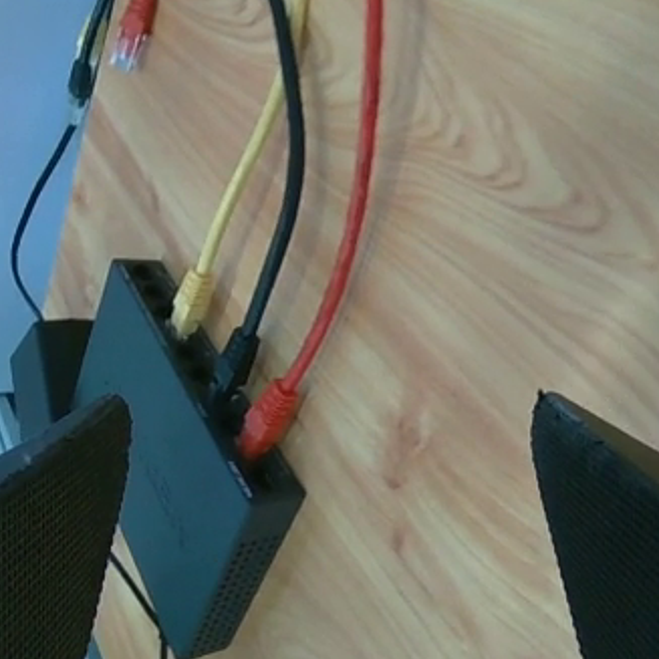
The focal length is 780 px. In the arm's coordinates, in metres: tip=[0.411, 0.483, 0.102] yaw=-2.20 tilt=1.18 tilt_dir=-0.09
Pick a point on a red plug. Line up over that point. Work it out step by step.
Red plug: pixel (138, 17)
Spot straight below the gripper: (585, 388)
Error right in the picture: about -0.249 m
Error up in the picture: about 0.177 m
Picture right, in the arm's axes = (cos(yaw), sin(yaw)) = (cos(-2.20), sin(-2.20)) = (-0.589, -0.808)
Picture up, in the arm's axes = (-sin(yaw), cos(yaw)) = (0.808, -0.589)
Move = error right * picture right + error up * picture up = -0.249 * (-0.589, -0.808) + 0.177 * (0.808, -0.589) = (0.290, 0.097) m
New position = tip + move = (0.411, 0.483) + (0.290, 0.097) = (0.701, 0.580) m
Length of the move = sqrt(0.290^2 + 0.097^2) = 0.306 m
Lined up already (within 0.02 m)? 0.306 >= 0.02, so no
